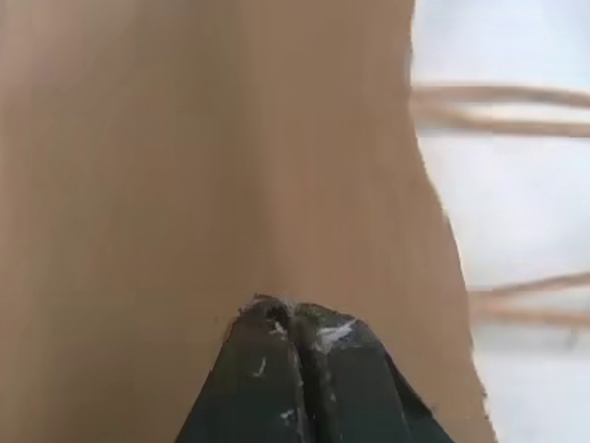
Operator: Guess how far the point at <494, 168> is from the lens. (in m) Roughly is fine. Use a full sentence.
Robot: The point at <494, 168> lies at roughly 0.20 metres from the camera.
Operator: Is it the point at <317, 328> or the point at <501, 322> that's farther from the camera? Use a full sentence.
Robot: For the point at <317, 328> versus the point at <501, 322>, the deeper object is the point at <501, 322>.
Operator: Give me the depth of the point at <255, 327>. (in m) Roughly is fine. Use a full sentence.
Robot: In camera coordinates, the point at <255, 327> has a depth of 0.08 metres.
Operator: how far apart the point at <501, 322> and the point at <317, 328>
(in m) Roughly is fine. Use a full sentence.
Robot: The real-world distance between the point at <501, 322> and the point at <317, 328> is approximately 0.12 metres.
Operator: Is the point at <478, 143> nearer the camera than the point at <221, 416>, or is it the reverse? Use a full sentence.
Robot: Looking at the point at <478, 143> and the point at <221, 416>, the camera sits closer to the point at <221, 416>.
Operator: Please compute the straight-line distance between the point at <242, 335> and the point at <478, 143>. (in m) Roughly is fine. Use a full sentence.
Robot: From the point at <242, 335> to the point at <478, 143> it is 0.15 metres.
